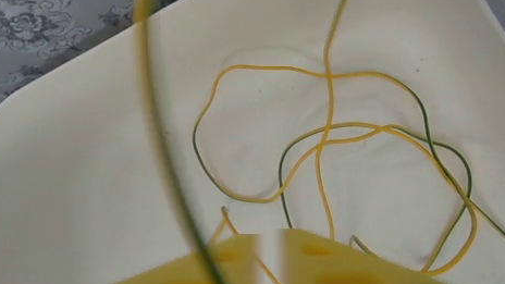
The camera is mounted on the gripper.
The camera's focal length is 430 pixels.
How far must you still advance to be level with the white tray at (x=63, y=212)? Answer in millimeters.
128 millimetres

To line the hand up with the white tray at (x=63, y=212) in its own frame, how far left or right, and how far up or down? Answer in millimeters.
left: 121 millimetres and down: 102 millimetres

